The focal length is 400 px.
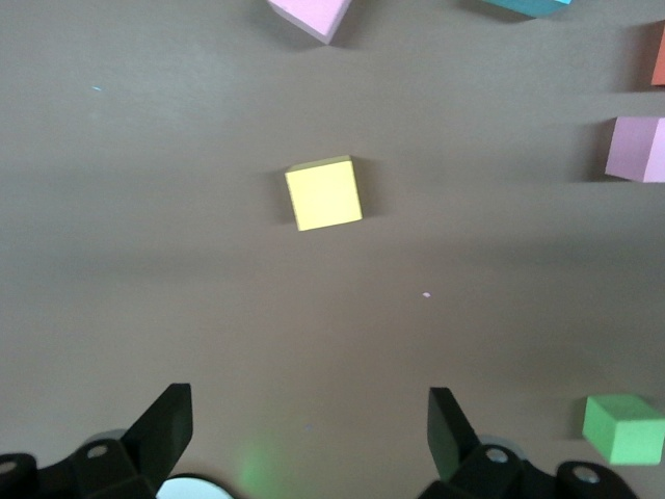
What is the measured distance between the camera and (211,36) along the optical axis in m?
0.407

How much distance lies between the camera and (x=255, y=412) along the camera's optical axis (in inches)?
22.18

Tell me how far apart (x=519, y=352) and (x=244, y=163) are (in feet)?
1.364

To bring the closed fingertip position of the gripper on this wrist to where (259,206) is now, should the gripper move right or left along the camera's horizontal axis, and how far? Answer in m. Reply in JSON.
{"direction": "left", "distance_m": 0.078}

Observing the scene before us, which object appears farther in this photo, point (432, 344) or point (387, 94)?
point (432, 344)

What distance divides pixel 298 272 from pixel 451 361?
23.2cm

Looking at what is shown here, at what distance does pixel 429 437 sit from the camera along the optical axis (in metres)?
0.146

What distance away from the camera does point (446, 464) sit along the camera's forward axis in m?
0.125

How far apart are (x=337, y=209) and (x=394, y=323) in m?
0.186

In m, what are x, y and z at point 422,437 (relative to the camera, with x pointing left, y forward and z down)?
(-0.123, 0.571, 0.261)

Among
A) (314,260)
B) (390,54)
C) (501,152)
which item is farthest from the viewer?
(314,260)

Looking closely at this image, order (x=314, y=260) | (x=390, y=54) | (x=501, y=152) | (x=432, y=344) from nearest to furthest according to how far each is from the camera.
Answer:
(x=390, y=54)
(x=501, y=152)
(x=314, y=260)
(x=432, y=344)

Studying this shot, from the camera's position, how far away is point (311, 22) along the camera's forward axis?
34.4cm

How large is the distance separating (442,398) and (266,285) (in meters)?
0.380

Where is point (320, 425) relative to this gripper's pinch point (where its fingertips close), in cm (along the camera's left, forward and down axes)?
(1.1, 40.4, 18.1)

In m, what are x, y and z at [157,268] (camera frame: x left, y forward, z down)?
(0.219, 0.494, 0.018)

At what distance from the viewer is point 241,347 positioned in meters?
0.528

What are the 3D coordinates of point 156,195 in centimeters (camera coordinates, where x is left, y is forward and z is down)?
(20.7, 46.3, -6.7)

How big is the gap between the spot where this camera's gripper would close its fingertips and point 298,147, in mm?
331

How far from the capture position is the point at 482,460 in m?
0.103

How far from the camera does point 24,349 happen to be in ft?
1.767

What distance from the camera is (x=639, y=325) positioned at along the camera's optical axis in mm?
501

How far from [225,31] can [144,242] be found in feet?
0.835

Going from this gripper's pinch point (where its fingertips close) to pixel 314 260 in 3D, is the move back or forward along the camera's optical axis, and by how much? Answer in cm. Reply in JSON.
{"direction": "forward", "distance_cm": 32.1}

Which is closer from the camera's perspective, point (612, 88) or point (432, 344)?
point (612, 88)

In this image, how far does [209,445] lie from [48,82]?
0.504m
